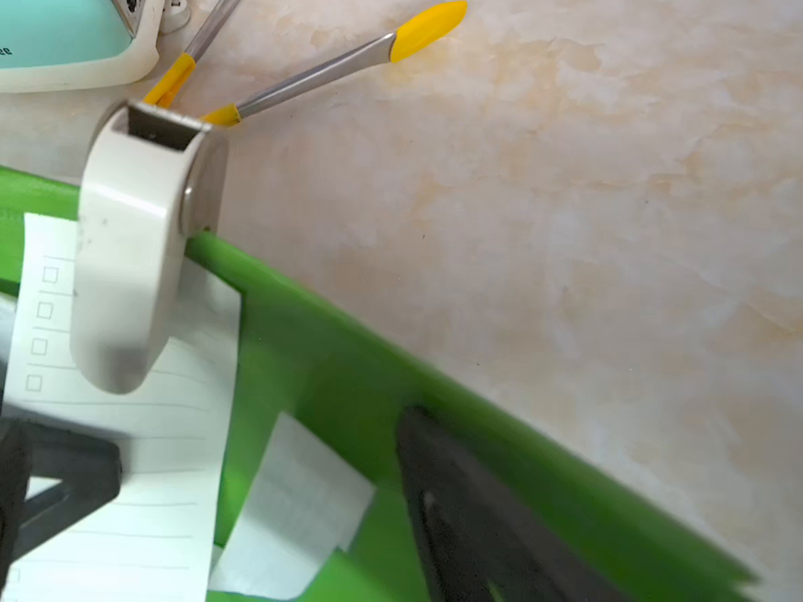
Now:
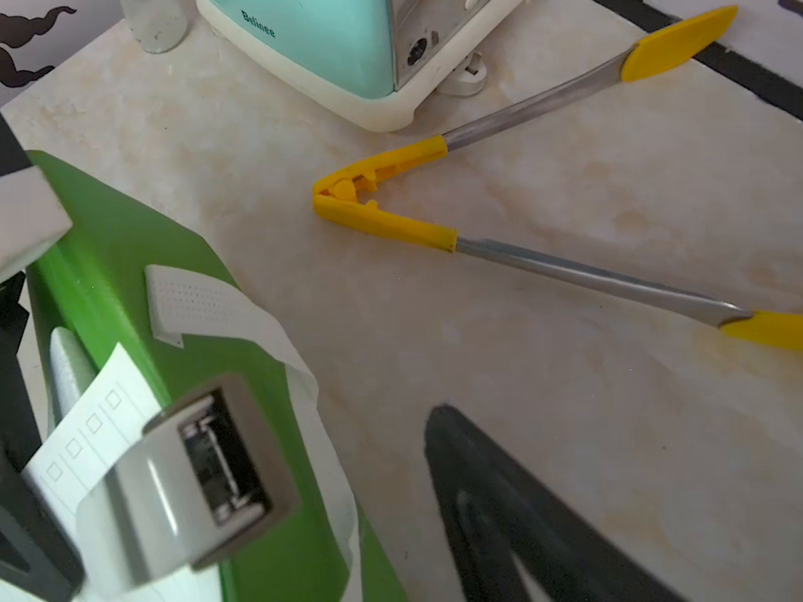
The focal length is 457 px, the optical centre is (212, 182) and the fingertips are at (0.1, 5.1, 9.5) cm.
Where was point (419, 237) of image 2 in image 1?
[214, 123]
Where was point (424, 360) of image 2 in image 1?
[270, 203]
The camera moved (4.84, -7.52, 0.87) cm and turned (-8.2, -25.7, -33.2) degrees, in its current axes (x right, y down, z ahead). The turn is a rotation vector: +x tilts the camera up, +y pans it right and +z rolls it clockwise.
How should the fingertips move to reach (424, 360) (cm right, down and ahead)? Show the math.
In image 1: (270, 203)
Lens distortion: small, but non-square pixels can throw off triangulation
Estimated depth: about 30.6 cm
Right of the camera: about 14.3 cm
Down from the camera: about 11.1 cm
From the fingertips = (right, down, depth) - fingertips = (14.3, 11.1, 30.6) - (0.1, 5.1, 9.5) = (14.2, 6.0, 21.1) cm
Would closing now pinch that exact spot? no
